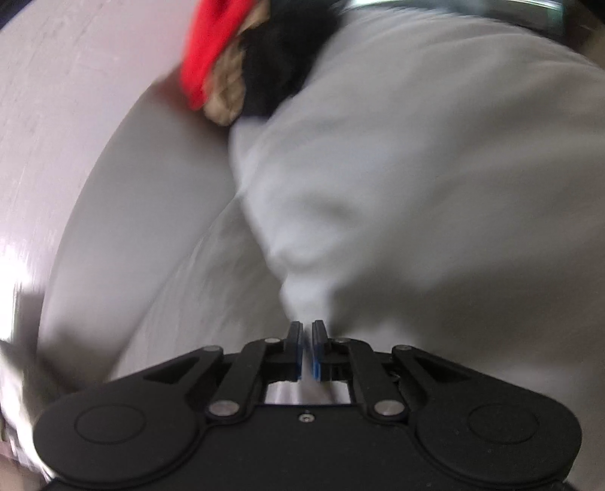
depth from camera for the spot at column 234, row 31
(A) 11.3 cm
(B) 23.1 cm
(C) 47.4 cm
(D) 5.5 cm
(B) 23.1 cm
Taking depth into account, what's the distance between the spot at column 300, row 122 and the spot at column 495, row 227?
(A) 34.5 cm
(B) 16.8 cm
(B) 16.8 cm
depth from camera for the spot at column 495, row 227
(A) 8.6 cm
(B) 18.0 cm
(A) 8.6 cm
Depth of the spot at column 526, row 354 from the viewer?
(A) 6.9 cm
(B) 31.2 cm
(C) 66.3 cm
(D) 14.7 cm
(A) 6.9 cm
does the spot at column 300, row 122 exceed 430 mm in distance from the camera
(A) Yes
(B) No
(B) No
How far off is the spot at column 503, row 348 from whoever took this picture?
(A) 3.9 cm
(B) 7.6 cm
(B) 7.6 cm
